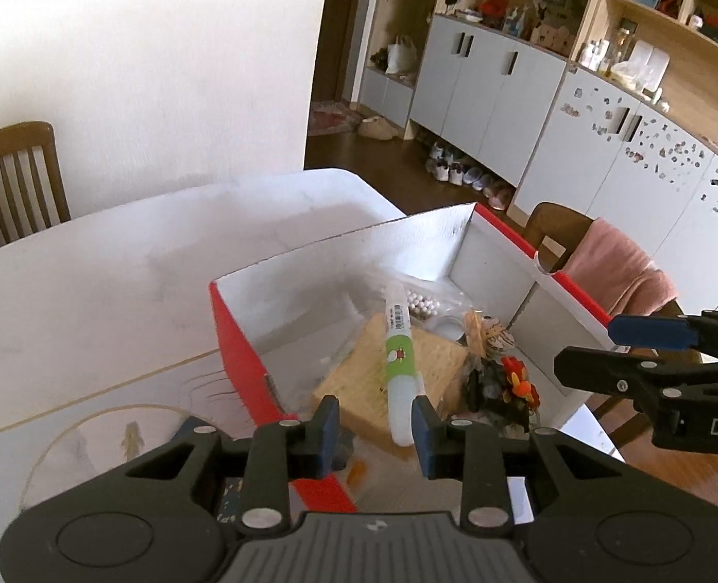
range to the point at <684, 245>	121.2 centimeters
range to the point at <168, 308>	35.5 centimeters
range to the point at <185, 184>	115.9 centimeters
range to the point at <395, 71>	245.6 centimeters
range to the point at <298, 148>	132.7 centimeters
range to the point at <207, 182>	120.4 centimeters
